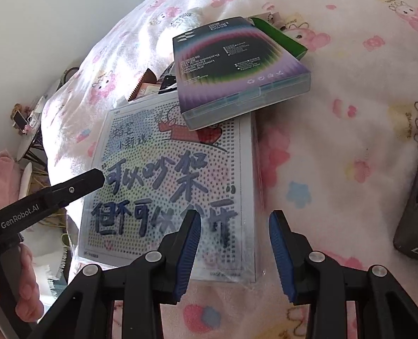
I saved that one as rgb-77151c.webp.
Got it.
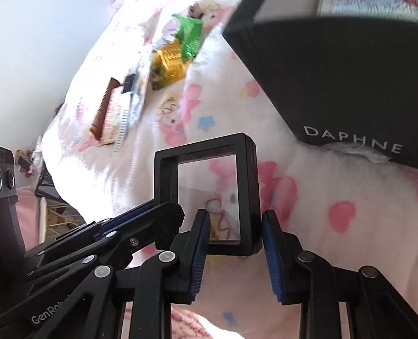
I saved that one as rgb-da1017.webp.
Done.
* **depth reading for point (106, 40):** 556 mm
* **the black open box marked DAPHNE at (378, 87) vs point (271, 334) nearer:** the black open box marked DAPHNE at (378, 87)
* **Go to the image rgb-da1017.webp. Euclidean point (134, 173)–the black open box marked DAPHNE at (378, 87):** 221 mm
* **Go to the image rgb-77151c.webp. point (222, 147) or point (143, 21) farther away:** point (143, 21)
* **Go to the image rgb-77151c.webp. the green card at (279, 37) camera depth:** 197 mm
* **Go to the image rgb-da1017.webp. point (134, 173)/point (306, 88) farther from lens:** point (134, 173)
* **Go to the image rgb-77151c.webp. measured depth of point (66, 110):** 371 mm
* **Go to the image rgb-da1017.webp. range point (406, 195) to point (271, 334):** 140 mm
